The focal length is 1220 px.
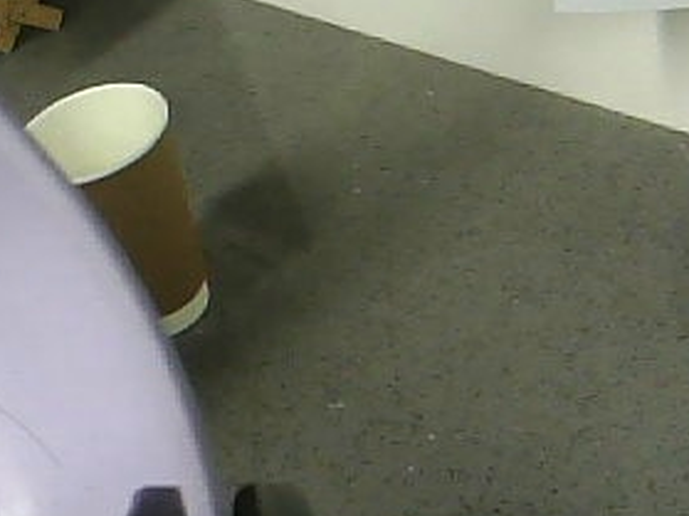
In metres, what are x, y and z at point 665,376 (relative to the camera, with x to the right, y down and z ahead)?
(0.155, 0.058, 0.614)

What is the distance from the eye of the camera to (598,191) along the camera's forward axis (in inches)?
28.63

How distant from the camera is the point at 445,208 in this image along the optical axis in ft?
2.431

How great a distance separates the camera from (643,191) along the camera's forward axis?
0.720 metres

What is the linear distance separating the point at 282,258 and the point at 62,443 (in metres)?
0.589

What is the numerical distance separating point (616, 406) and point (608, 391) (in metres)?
0.011

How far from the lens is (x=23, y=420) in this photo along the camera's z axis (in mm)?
148

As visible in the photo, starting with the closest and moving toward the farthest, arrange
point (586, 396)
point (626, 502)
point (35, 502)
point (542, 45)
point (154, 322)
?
point (154, 322), point (35, 502), point (626, 502), point (586, 396), point (542, 45)

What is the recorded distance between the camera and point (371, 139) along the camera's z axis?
2.646 ft

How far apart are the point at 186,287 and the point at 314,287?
0.250 ft

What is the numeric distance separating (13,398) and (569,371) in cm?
50.4

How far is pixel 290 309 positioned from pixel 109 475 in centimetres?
55.7

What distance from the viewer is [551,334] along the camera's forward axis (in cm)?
64.8

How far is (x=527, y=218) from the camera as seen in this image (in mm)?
720

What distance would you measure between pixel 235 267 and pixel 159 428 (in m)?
0.606

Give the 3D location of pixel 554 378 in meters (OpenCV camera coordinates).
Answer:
(0.105, 0.061, 0.625)

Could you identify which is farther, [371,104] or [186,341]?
[371,104]

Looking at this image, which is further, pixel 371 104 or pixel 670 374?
pixel 371 104

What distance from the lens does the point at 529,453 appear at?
0.591m

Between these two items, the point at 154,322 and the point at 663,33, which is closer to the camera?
the point at 154,322

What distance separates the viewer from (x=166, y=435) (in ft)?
0.421

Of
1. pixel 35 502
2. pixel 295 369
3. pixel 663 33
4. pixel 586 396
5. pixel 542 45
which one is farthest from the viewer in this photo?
pixel 542 45

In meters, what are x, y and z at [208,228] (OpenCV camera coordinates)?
(-0.084, -0.019, 0.768)
